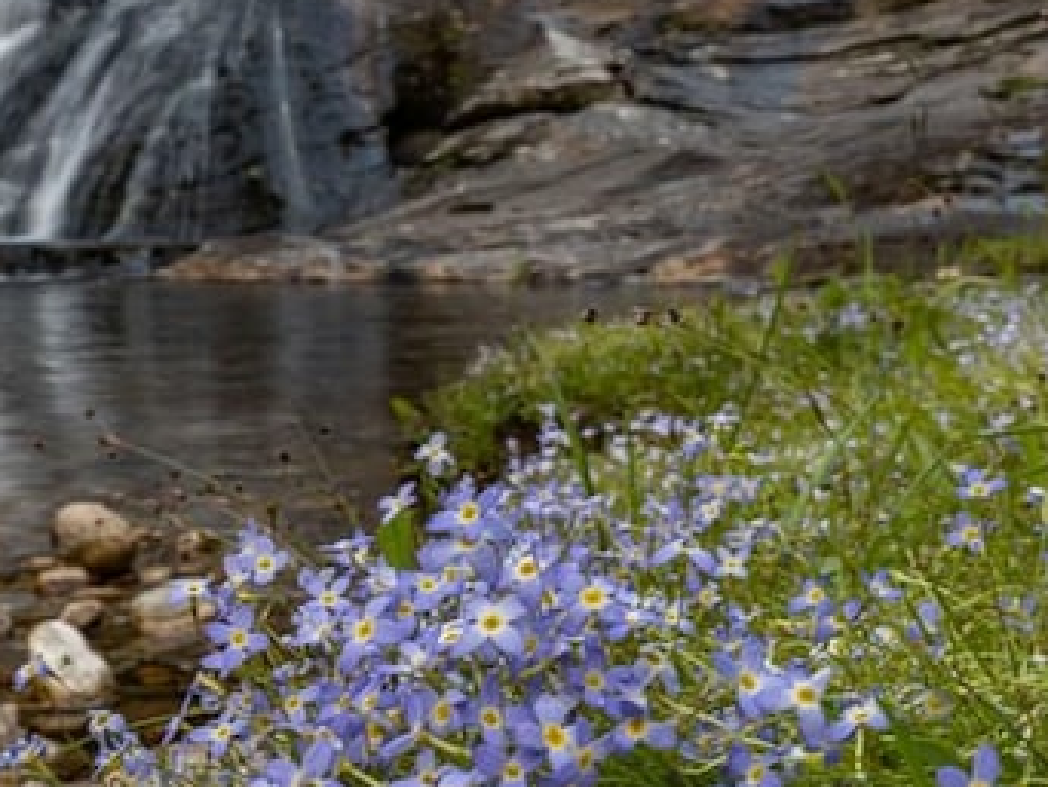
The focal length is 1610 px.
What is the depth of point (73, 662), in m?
3.992
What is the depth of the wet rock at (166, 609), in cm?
453.1
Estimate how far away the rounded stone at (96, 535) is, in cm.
525.4
